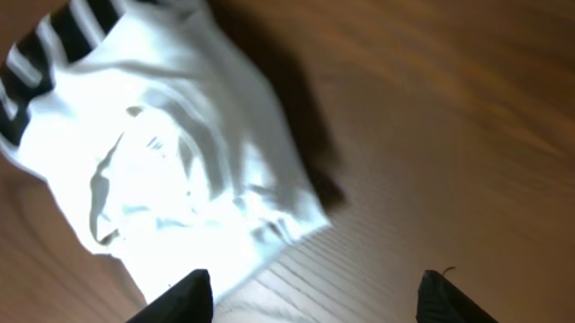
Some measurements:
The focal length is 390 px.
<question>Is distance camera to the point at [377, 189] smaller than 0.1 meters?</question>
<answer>no</answer>
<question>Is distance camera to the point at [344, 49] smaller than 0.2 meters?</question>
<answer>no</answer>
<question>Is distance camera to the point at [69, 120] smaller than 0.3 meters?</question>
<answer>yes</answer>
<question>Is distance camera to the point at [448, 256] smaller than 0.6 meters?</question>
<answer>yes</answer>
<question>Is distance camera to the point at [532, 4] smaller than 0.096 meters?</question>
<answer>no</answer>
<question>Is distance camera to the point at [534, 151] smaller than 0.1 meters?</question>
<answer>no</answer>
